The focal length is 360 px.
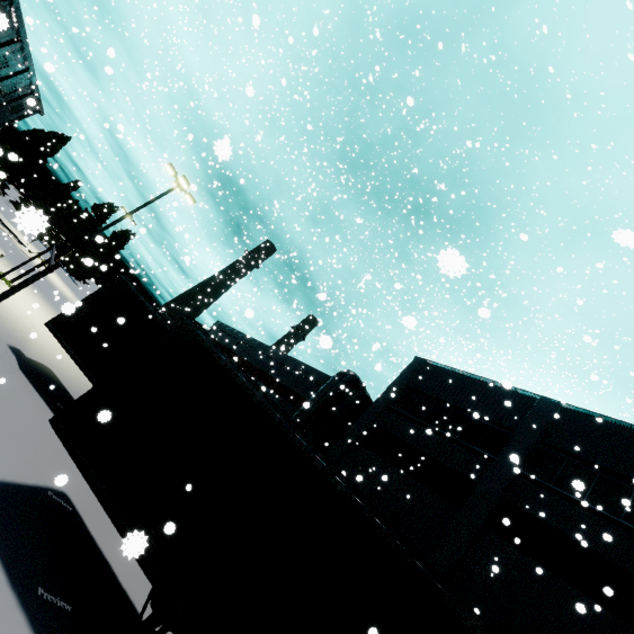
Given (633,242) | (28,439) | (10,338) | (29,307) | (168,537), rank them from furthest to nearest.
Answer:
(29,307)
(10,338)
(28,439)
(168,537)
(633,242)

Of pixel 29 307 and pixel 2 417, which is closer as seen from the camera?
pixel 2 417

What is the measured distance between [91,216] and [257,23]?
71032mm

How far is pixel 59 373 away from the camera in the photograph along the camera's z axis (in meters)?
14.1

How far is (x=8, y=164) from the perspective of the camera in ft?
202

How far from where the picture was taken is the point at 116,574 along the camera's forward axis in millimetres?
7241

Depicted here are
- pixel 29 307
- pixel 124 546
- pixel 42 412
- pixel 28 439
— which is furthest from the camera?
pixel 29 307

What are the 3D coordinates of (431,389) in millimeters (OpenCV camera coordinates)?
(7014, 4379, 21853)

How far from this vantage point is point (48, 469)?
8.04 m

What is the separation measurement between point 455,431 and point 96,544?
16.6 meters

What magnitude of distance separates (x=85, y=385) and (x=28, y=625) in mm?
13176

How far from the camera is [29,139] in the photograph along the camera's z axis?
6539 cm

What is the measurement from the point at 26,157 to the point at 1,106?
871 centimetres

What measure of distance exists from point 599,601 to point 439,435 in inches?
331

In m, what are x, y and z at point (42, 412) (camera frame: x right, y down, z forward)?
(-7.56, 2.65, 9.97)

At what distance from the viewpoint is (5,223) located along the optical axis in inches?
1315

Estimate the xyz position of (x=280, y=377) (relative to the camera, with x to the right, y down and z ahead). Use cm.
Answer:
(-302, 524, 3099)

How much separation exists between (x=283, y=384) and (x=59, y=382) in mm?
18350

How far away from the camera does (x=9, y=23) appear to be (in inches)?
1747

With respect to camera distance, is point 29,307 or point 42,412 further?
point 29,307

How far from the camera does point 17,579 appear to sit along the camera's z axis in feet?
16.7

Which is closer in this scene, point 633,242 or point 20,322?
point 633,242

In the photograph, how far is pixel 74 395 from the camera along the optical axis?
44.9 ft
